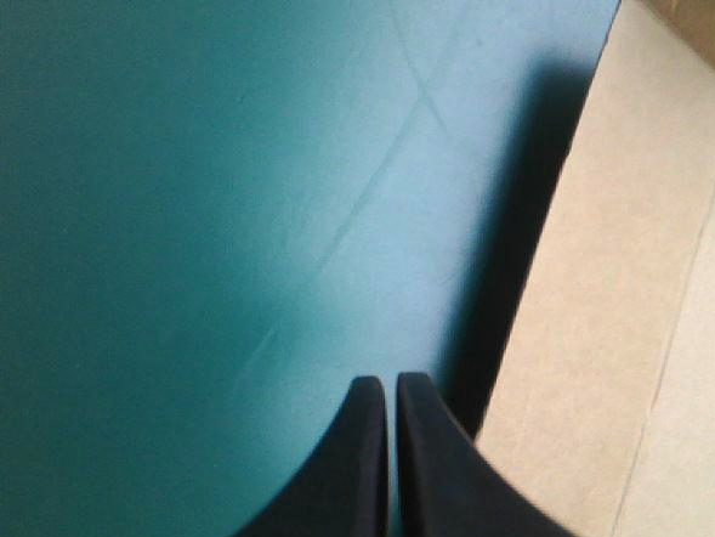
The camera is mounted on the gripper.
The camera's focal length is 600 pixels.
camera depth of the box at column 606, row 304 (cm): 28
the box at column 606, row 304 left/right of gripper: right
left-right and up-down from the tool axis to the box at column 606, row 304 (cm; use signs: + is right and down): 10, 4
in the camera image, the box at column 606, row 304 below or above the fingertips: above
